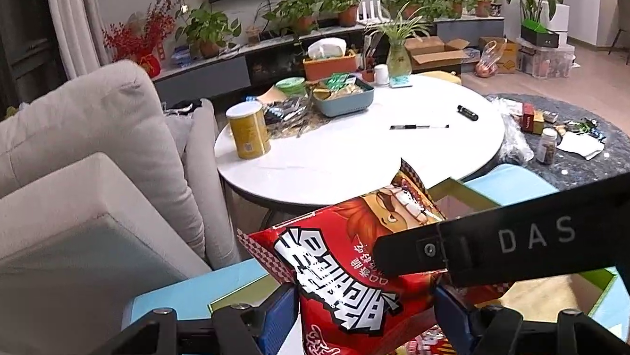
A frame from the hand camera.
I'm about to grab the yellow can. How wide is it? No need to be exact.
The width of the yellow can is 0.08 m.
What is the distance between the camera and the yellow can? No need to be exact.
The estimated depth of the yellow can from the camera is 0.73 m.
